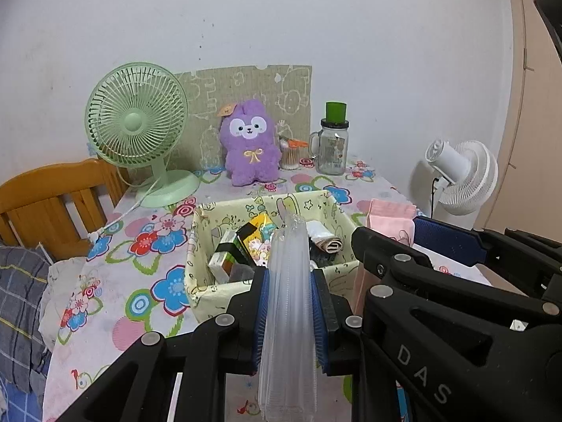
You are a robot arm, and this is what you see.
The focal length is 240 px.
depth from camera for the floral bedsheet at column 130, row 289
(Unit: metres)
About 0.306 m.
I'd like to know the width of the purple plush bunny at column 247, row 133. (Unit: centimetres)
Just about 12.0 cm.
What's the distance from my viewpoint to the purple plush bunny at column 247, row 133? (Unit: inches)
It's about 21.7 in away.
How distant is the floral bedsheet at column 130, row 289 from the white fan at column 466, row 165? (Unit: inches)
That's roughly 37.8 in.
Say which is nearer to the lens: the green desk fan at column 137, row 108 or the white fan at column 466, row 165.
The nearer one is the green desk fan.
